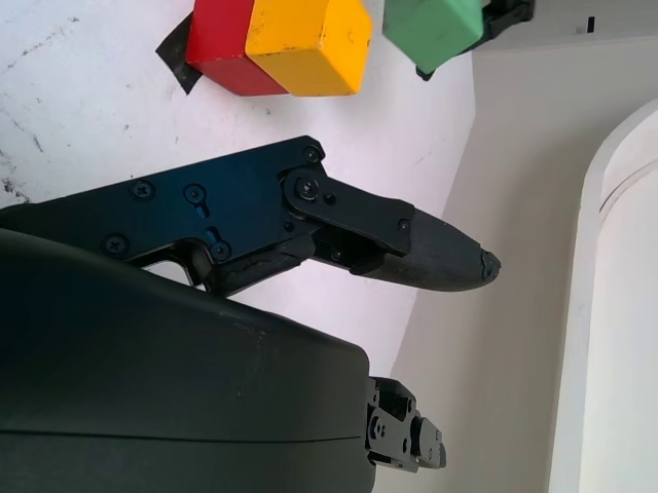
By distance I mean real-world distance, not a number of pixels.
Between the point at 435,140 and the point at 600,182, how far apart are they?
0.417m

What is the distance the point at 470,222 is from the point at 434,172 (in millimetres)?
308

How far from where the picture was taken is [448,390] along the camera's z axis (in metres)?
0.803

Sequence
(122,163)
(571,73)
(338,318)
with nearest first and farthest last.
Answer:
(122,163) < (338,318) < (571,73)

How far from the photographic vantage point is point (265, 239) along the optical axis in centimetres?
8.7

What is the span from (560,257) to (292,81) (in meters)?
0.851

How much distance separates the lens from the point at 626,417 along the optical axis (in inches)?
28.45

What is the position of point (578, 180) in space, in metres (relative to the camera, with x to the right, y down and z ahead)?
(0.590, -0.166, 0.984)

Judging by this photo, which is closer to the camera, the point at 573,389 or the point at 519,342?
the point at 573,389

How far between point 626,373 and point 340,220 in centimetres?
89.8

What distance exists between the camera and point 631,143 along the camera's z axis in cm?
93.1

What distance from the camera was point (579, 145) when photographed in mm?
1047

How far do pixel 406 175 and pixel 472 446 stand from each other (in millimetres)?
514

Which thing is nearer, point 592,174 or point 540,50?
point 592,174

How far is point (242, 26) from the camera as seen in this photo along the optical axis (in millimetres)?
215

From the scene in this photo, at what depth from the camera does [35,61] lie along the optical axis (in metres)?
0.170

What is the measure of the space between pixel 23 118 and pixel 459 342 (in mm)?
823

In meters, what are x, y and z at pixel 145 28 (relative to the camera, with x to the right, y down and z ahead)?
(-0.102, -0.116, 0.212)

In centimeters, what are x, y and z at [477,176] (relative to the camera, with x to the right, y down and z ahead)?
(37.2, -19.1, 107.3)

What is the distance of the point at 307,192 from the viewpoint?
0.303 ft

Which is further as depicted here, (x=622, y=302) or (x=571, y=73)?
(x=571, y=73)

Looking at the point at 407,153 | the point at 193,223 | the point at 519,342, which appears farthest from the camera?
the point at 519,342

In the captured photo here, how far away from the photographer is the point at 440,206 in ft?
2.669
